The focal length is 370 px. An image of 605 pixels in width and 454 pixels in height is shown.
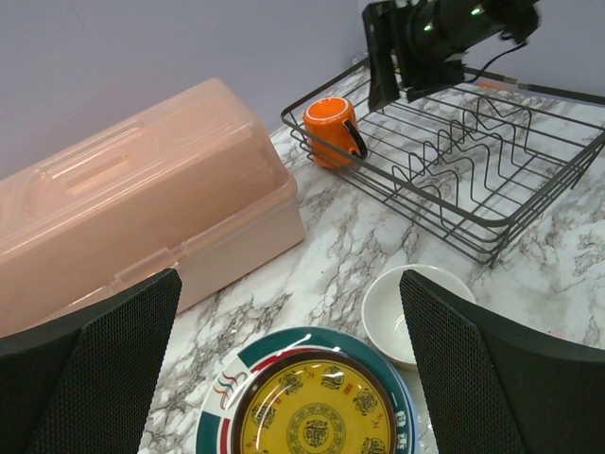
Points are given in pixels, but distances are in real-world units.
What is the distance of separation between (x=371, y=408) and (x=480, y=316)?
289 mm

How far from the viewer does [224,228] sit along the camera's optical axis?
1.513 ft

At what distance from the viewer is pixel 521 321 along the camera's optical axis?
402 mm

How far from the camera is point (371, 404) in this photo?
1.141ft

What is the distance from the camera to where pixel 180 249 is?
1.472 ft

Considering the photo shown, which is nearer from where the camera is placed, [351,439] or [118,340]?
[118,340]

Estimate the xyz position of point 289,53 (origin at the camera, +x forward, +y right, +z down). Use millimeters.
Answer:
(759, -32, -366)

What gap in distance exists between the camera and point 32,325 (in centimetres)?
42.6

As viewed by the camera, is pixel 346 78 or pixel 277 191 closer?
pixel 277 191

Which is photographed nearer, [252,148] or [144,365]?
[144,365]

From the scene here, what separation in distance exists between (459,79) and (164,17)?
0.462 meters

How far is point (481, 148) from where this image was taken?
0.599m

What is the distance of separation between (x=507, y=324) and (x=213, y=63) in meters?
0.691

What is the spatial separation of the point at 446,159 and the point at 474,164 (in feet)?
0.142

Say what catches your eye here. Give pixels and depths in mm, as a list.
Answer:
- blue-rimmed plate [219,416]: 360 mm
- yellow plate [317,420]: 349 mm
- bowl [384,311]: 424 mm

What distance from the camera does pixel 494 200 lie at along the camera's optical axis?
520 millimetres

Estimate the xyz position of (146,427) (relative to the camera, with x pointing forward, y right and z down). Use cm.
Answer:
(43.3, -18.7, 23.2)

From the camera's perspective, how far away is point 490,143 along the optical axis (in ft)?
1.971
